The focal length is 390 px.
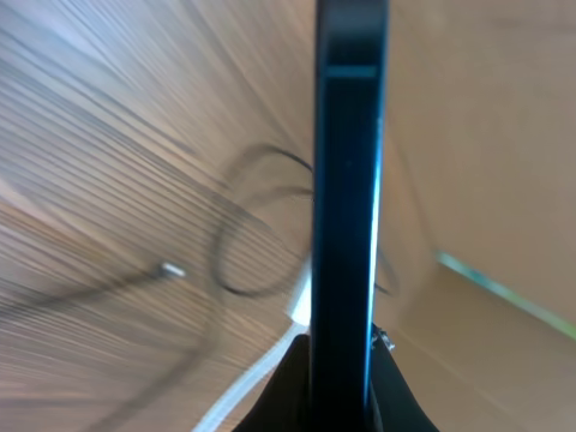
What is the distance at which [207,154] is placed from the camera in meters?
0.429

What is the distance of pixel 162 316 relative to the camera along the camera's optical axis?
0.485 m

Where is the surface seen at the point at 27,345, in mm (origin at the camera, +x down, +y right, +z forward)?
(124, -249, 393)

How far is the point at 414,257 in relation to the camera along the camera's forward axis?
902 mm

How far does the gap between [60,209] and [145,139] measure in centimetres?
9.5

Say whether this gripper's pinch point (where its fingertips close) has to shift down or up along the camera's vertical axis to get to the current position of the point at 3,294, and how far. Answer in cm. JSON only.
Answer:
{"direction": "down", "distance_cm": 3.5}

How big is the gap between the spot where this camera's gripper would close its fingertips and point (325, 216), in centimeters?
5.1

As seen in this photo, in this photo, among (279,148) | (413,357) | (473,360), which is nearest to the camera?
(279,148)

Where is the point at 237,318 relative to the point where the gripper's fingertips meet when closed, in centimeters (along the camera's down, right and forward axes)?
(11.6, -8.0, 48.3)

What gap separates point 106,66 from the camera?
0.333 metres

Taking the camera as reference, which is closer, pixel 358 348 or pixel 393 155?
pixel 358 348

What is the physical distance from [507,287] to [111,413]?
2.658ft

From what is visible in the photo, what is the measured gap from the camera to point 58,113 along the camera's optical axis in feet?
1.070

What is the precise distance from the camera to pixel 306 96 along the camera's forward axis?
485 millimetres

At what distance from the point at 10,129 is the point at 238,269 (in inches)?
11.79

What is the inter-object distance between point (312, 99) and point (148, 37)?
0.212m

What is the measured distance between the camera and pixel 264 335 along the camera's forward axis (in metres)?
0.641

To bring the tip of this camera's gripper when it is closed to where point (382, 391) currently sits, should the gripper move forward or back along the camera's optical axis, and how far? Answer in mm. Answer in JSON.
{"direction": "back", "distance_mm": 32}

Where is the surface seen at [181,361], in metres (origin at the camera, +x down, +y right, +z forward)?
(0.198, -0.143, 0.541)

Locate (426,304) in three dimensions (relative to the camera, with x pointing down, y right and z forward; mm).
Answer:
(228, 359, 980)

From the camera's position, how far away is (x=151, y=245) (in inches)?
17.05

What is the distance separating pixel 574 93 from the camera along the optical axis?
0.356 meters

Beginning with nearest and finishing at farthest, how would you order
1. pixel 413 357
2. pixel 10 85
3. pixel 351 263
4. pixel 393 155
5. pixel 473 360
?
pixel 351 263 < pixel 10 85 < pixel 393 155 < pixel 473 360 < pixel 413 357

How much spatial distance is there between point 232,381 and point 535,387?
0.653 m

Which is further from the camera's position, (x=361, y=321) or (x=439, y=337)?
(x=439, y=337)

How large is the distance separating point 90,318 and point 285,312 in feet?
1.006

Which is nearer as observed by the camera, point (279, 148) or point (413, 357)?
point (279, 148)
